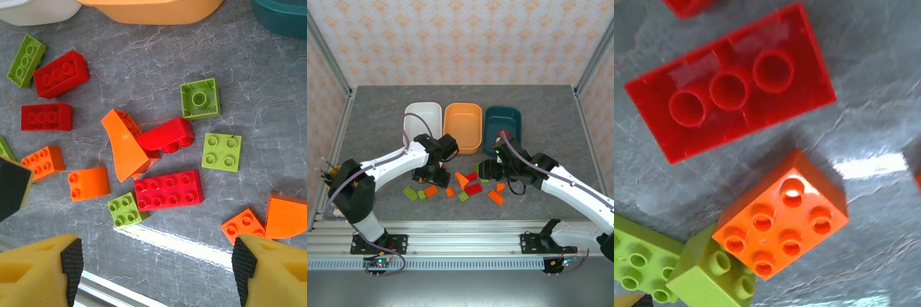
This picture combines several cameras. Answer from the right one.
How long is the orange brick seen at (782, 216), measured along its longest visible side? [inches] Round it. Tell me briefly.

I'd guess 2 inches.

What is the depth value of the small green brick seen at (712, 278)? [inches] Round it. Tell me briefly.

Around 6 inches.

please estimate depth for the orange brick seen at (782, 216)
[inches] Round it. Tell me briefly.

Around 6 inches.

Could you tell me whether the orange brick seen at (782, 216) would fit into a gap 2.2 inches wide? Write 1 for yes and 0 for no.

1

